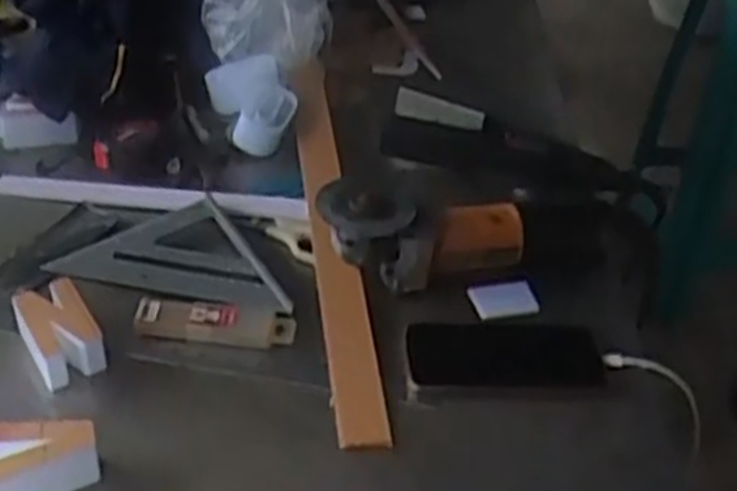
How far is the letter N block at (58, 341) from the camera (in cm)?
84.0
